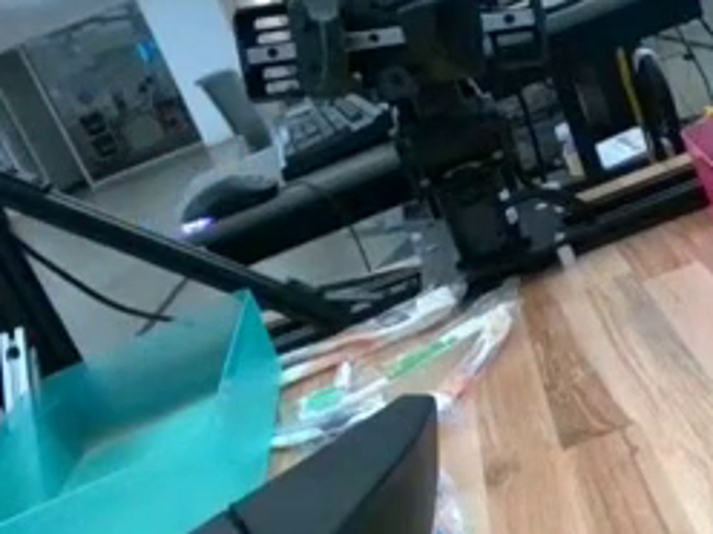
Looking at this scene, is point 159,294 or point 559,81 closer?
point 159,294

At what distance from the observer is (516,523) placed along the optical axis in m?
0.433

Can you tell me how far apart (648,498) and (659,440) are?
0.150ft

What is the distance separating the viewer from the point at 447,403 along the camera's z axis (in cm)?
58.4

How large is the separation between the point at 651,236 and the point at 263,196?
1.839 ft

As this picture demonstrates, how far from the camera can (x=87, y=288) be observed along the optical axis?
0.850 metres

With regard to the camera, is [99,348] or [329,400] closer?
[329,400]

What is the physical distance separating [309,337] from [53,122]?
4.335 m

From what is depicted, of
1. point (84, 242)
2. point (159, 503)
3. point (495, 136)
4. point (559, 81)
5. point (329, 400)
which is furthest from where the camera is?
point (559, 81)

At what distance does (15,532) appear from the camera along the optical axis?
1.694ft

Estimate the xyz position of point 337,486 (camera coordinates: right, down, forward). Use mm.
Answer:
(-1, 19, 81)

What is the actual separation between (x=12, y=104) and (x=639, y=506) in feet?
15.692

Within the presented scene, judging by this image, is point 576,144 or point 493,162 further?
point 576,144

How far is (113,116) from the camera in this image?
484.3 centimetres

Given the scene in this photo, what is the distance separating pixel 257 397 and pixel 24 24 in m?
4.482

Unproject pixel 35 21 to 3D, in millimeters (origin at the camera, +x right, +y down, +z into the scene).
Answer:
(-1444, -1140, 4706)

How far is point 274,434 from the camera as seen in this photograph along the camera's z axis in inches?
25.23

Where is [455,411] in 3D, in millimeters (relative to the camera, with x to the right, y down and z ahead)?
(62, 89, 569)

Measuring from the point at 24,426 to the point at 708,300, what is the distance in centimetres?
48.8

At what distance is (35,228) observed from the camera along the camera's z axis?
830 millimetres

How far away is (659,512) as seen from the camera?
0.393 m

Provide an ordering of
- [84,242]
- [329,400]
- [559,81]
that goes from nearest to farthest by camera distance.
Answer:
[329,400], [84,242], [559,81]

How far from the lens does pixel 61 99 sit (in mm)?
4802
